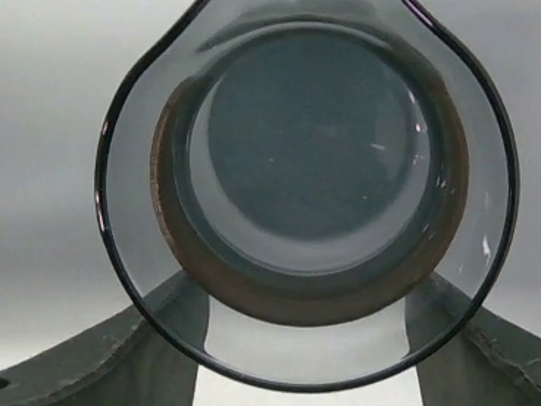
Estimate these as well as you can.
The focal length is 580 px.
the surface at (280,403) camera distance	242 millimeters
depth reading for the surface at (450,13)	207 millimeters
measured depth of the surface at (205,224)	120 millimeters
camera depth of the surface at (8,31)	221 millimeters
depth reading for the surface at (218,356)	102 millimeters
